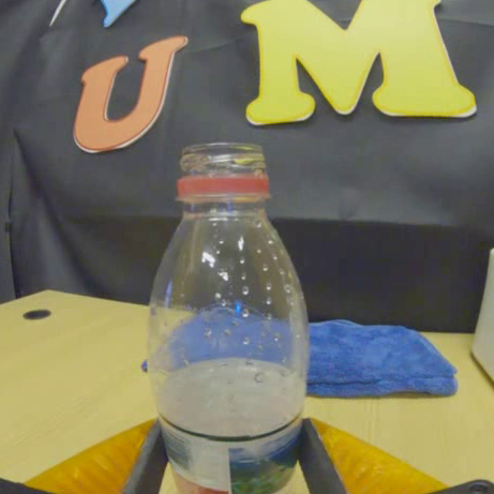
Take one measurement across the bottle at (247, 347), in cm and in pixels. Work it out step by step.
True size ≈ 4.9 cm
Edge pixels: (149, 344), (307, 350)
Size in pixels = sqrt((307 - 149)^2 + (350 - 344)^2) = 158 px
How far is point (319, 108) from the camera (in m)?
0.45
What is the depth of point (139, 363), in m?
0.40
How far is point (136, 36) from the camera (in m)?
0.62
